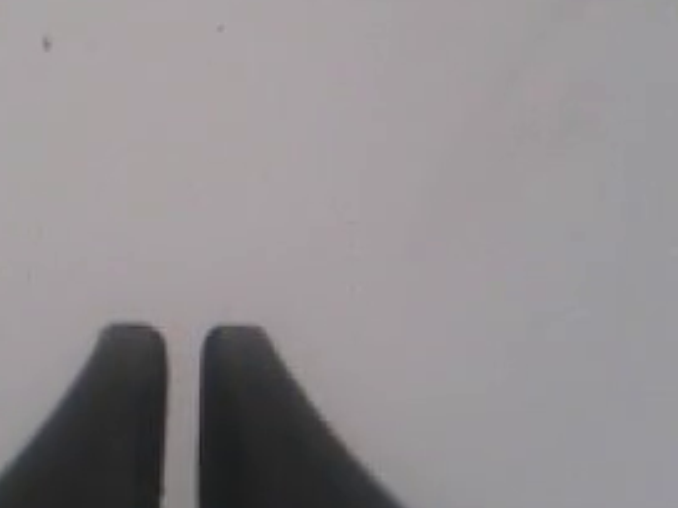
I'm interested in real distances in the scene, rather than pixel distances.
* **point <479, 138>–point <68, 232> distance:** 0.212m
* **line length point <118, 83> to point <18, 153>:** 0.061m
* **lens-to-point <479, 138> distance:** 0.623m
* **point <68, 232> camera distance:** 0.607m
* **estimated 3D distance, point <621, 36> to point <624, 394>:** 0.178m
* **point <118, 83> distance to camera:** 0.602m
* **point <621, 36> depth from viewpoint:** 0.625m
